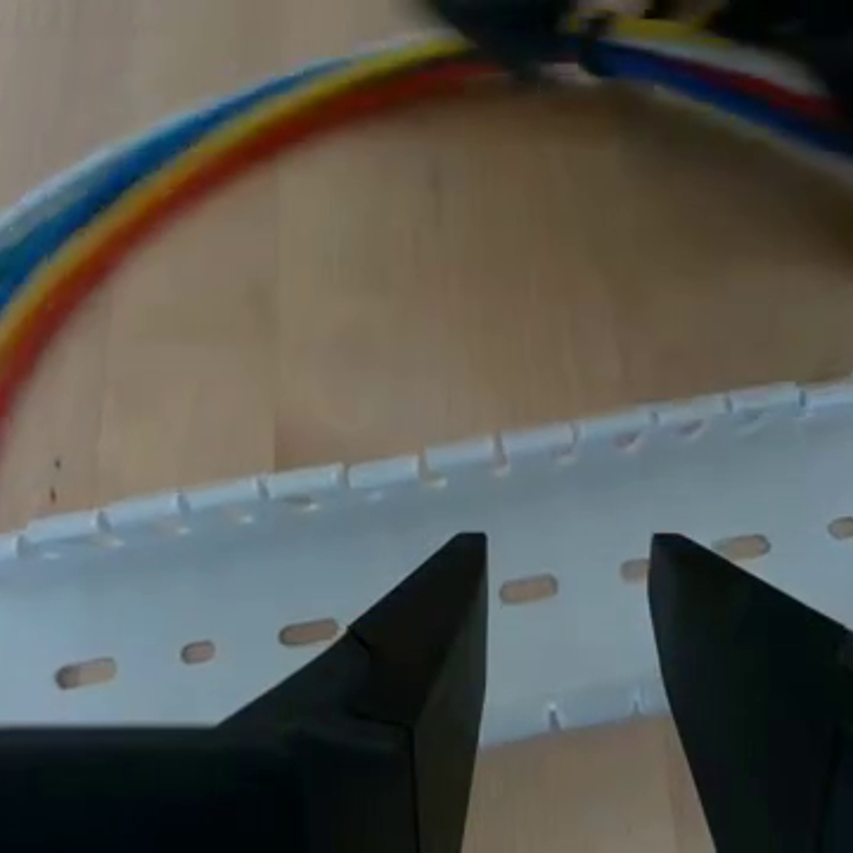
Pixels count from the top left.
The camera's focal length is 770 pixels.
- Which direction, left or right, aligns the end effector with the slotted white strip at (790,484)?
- right
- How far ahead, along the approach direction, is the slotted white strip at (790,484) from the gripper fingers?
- about 2.7 in
